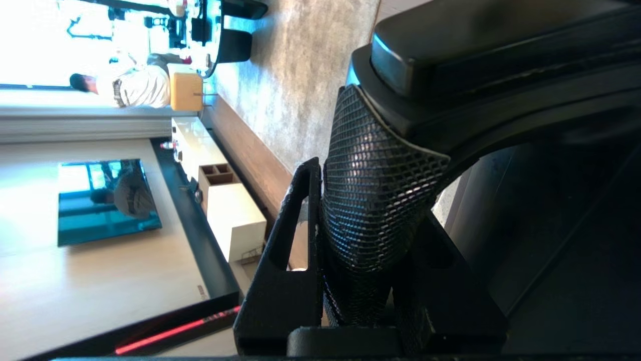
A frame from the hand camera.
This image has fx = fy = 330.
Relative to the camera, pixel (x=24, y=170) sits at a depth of 329.7 centimetres.
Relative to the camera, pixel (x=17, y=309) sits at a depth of 215.5 centimetres.
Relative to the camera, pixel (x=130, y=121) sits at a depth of 418.4 centimetres.
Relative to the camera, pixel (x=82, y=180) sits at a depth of 330.8 centimetres.
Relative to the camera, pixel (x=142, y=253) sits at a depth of 274.3 centimetres.
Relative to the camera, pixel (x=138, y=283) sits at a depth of 249.4 centimetres.
